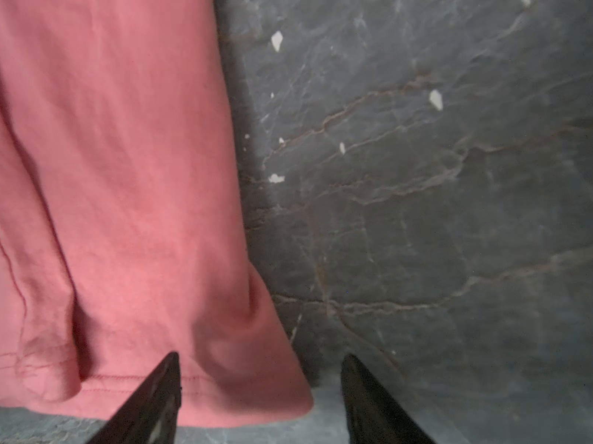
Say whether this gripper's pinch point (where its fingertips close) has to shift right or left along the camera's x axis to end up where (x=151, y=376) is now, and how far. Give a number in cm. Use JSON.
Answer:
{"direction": "left", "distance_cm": 3.1}

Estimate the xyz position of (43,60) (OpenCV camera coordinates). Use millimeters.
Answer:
(-107, -65, 92)

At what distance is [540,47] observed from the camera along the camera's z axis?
0.086m

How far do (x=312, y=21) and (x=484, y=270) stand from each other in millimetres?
101

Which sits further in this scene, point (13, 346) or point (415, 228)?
point (13, 346)

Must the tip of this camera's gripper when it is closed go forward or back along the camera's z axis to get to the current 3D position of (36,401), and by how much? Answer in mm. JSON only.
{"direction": "forward", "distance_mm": 28}

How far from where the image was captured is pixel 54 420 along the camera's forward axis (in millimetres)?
129

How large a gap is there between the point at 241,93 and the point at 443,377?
127 mm

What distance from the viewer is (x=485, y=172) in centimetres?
9.1

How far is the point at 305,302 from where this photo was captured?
0.103m

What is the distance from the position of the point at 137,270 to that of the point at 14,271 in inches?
2.45

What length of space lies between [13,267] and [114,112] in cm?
8.5

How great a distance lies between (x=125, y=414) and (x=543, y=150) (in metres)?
0.141

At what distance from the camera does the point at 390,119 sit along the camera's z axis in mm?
92

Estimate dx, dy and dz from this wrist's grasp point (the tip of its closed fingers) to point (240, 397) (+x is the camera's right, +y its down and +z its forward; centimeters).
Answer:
(-0.9, 1.7, 0.6)

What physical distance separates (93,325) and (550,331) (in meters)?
0.182

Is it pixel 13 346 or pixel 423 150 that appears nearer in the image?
pixel 423 150

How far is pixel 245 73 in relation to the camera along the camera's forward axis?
0.312 feet

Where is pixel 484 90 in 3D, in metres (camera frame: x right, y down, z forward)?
(0.059, -0.039, 0.089)

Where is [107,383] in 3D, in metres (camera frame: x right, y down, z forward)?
(-0.092, 0.074, 0.110)

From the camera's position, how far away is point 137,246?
0.330 feet

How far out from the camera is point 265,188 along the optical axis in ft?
0.327

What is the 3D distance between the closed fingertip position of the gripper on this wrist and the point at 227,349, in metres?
0.014

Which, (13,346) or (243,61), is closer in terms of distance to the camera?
(243,61)

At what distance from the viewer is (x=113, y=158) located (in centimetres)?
9.6
